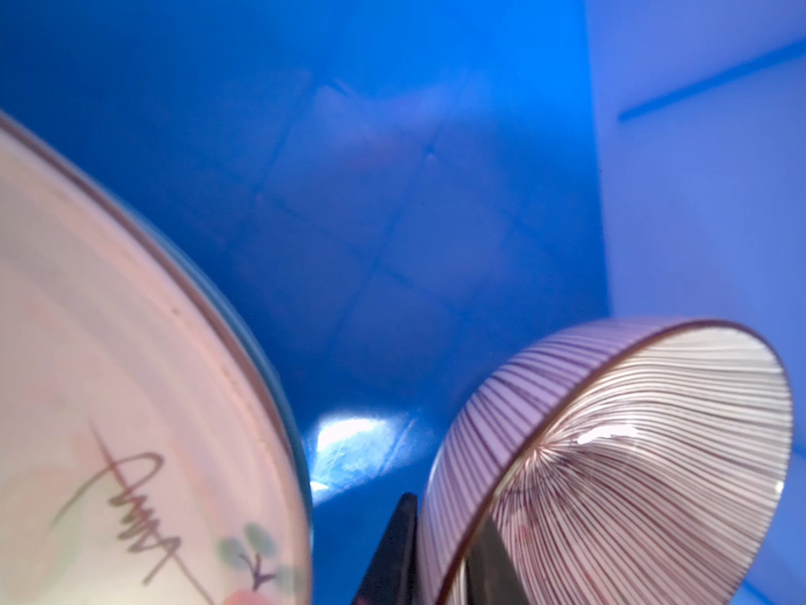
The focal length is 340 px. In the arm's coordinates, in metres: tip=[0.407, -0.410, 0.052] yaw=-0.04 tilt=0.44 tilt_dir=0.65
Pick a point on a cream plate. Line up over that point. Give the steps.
Cream plate: pixel (105, 419)
Going straight down, the gripper lands at: (410, 449)
Gap right in the picture ≈ -0.070 m
Gap up in the picture ≈ 0.037 m
Picture right, in the arm's axes = (cos(yaw), sin(yaw)) = (cos(-0.04), sin(-0.04)) = (0.999, -0.040)
Picture up, in the arm's axes = (-sin(yaw), cos(yaw)) = (0.040, 0.999)
Move = gap right × picture right + gap up × picture up = -0.070 × (0.999, -0.040) + 0.037 × (0.040, 0.999) = (-0.068, 0.040) m
New position = tip + move = (0.407, -0.410) + (-0.068, 0.040) = (0.339, -0.370) m
Distance to move = √((-0.068)² + 0.040²) = 0.079 m
Already lined up (within 0.02 m)? 0.079 ≥ 0.02, so no
